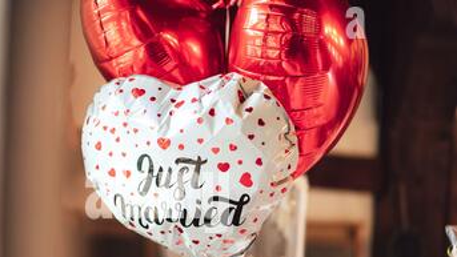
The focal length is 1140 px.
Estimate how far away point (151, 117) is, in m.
1.981
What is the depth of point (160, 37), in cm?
212.1
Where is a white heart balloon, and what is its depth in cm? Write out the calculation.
Pixel: (191, 161)
Edges: (81, 135), (289, 183)
Apparent size = √((289 - 81)² + (183 - 135)²) = 213 px
True size ≈ 37.0 cm
Depth = focal length × true size / apparent size = 1140 × 37.0 / 213 = 198.0 cm
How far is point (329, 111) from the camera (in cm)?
210.7
